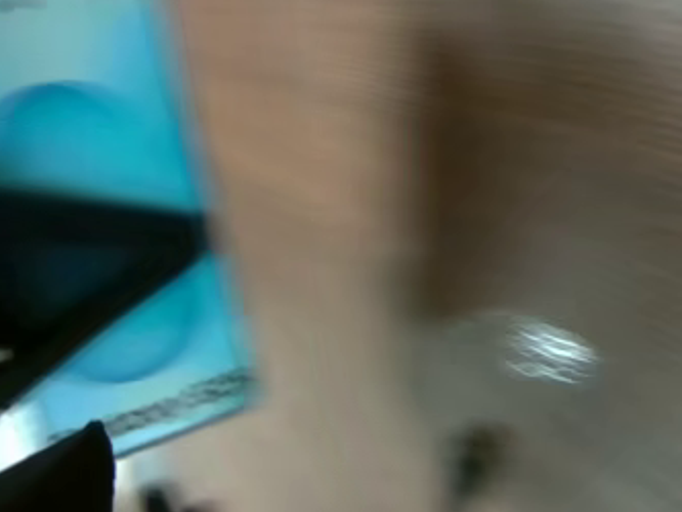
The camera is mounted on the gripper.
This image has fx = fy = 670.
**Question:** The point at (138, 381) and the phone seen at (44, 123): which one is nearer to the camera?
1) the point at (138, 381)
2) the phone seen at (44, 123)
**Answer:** 2)

